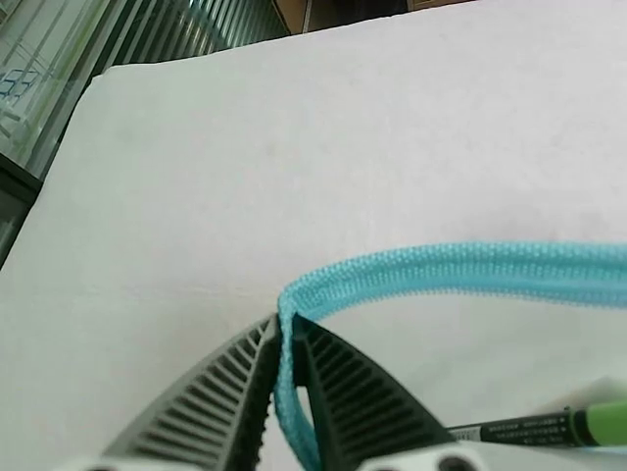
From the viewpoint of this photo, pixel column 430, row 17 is 37.9 centimeters away.
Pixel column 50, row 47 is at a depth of 56.1 centimeters.
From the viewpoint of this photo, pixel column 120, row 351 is 34.8 centimeters away.
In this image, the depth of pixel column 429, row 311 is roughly 28.5 centimeters.
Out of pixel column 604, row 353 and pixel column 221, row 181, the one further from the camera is pixel column 221, row 181.
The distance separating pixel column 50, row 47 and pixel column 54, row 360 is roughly 41.1 centimeters.
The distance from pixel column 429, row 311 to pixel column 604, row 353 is 9.6 centimeters.
